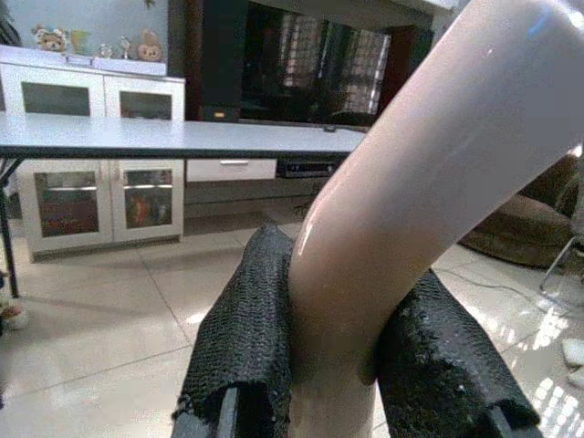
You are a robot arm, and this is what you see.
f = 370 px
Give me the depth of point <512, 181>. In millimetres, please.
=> 61
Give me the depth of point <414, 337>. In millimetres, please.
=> 62
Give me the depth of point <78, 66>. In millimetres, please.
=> 1341
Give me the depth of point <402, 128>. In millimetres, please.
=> 60
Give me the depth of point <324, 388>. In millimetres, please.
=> 72
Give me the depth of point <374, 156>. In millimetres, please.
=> 62
